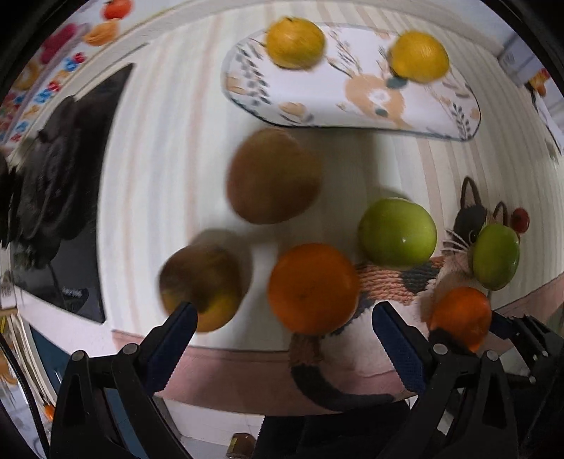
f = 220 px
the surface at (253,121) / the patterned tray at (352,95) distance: 9.8 centimeters
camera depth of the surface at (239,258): 17.5 centimeters
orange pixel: (312,288)
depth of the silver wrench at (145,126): not in view
